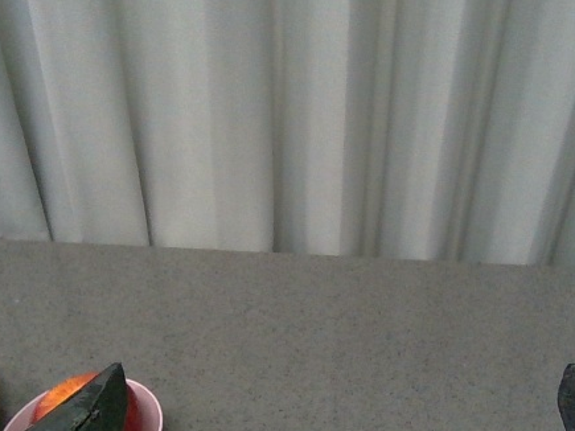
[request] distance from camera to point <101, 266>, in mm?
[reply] Point <101, 266> has a depth from the camera of 705 millimeters.
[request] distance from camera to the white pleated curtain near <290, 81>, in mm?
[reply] The white pleated curtain near <290, 81> has a depth from the camera of 661 millimeters.
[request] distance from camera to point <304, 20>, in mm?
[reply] Point <304, 20> has a depth from the camera of 619 millimeters.
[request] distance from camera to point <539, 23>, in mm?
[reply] Point <539, 23> has a depth from the camera of 607 millimeters.
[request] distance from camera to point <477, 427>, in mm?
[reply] Point <477, 427> has a depth from the camera of 450 millimeters.
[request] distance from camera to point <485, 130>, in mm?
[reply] Point <485, 130> has a depth from the camera of 685 millimeters.
